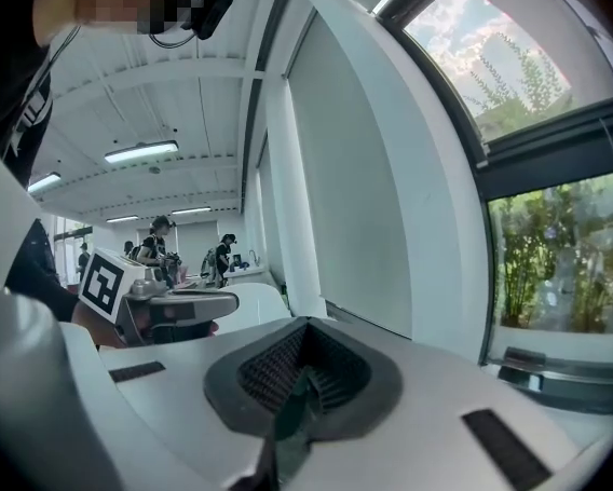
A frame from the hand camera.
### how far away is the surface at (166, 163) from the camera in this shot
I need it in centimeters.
About 224.3 cm

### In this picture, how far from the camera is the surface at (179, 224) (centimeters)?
About 366.4 cm

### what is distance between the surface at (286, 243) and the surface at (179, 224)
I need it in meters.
About 4.181 m

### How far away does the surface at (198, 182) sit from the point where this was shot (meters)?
About 3.299 m

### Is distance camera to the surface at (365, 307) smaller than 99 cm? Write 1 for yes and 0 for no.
1

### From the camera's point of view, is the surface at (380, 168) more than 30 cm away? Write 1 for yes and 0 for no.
1

